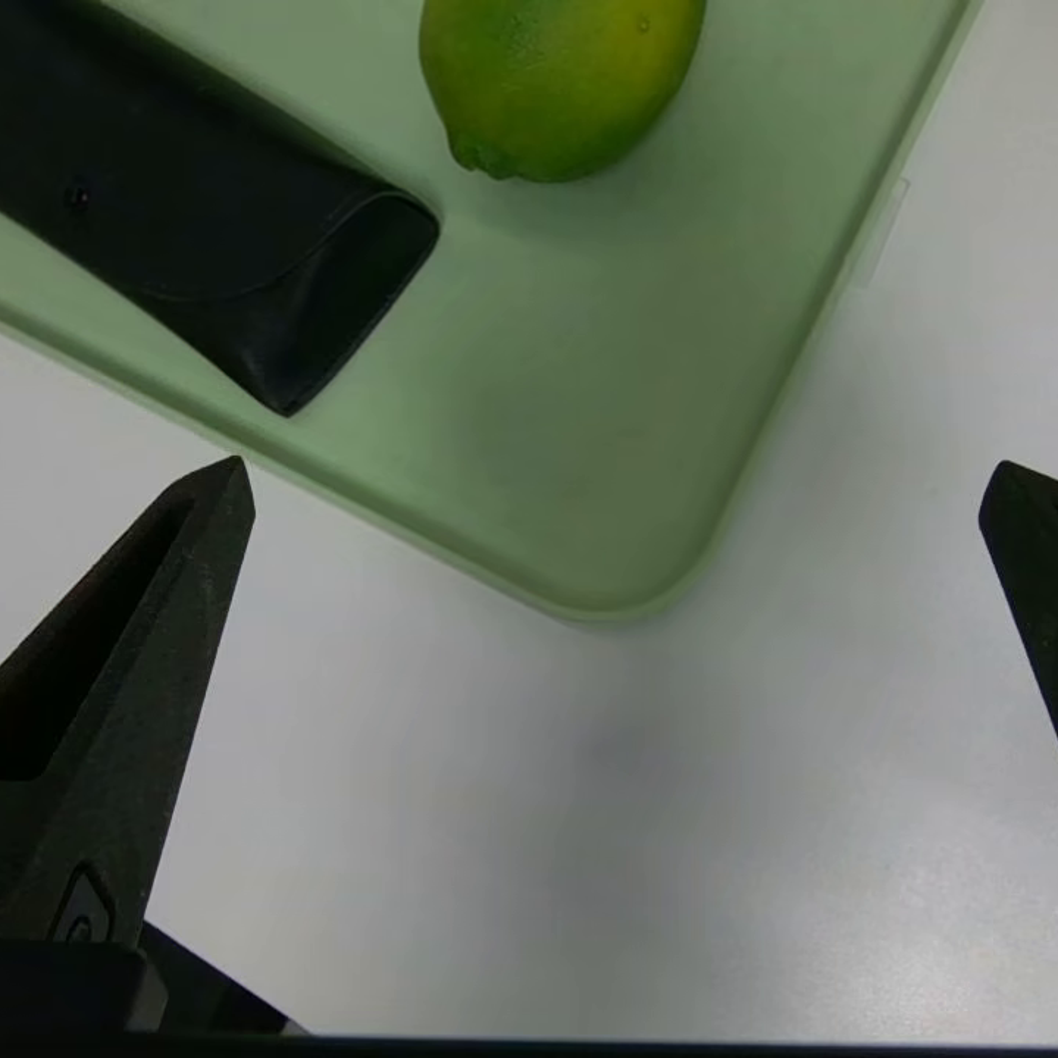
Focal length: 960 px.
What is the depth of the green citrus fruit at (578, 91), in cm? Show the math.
Real size: about 5.9 cm
Edges: (431, 91), (676, 91)
Size in pixels = 676 - 431 = 245 px
Distance = focal length * real size / size in pixels = 960 * 5.9 / 245 = 23.1 cm
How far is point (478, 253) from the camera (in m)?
0.273
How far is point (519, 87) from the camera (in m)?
0.217
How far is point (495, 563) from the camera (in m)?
0.265
